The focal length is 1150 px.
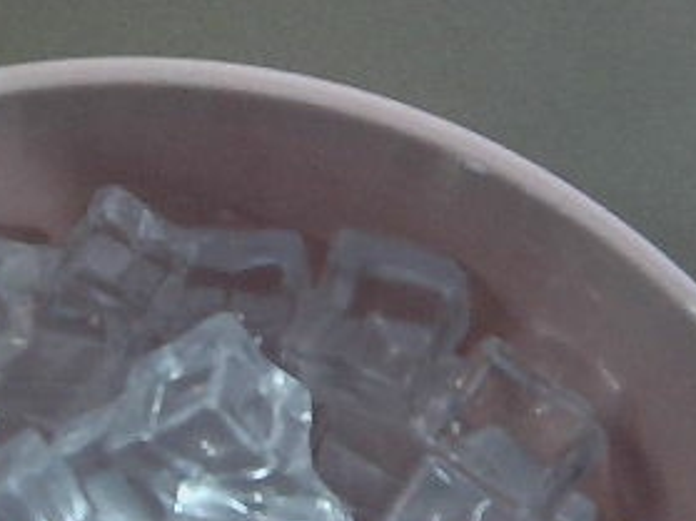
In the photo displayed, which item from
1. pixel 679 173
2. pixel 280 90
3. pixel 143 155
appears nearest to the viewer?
pixel 280 90

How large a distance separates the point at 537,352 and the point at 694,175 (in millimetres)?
80

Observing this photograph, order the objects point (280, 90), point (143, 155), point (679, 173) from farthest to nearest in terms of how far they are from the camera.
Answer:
point (679, 173) > point (143, 155) > point (280, 90)

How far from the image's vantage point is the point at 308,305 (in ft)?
0.622

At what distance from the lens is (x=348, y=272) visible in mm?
190

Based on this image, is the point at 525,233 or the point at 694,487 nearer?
the point at 525,233

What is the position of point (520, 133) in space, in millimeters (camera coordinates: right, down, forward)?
(36, -27, 243)

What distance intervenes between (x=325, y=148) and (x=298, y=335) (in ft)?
0.142

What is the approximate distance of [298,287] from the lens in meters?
0.191

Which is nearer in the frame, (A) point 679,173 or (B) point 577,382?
(B) point 577,382

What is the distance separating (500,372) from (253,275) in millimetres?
43

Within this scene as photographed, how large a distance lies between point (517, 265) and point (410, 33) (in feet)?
0.290

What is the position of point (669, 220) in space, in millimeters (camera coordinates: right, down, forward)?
(67, -9, 245)

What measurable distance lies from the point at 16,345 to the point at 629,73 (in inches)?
5.40

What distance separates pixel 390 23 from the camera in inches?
9.45

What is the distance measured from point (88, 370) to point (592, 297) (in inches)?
3.26

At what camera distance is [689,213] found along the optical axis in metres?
0.246

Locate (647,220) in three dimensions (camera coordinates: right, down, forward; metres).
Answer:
(0.062, -0.009, 0.245)

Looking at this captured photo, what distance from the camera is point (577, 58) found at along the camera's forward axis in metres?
0.243

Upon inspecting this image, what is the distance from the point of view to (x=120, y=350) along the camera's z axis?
0.626 ft

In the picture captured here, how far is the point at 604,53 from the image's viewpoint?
0.798 feet

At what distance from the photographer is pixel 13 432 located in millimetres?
191

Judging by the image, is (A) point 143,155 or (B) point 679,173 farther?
(B) point 679,173
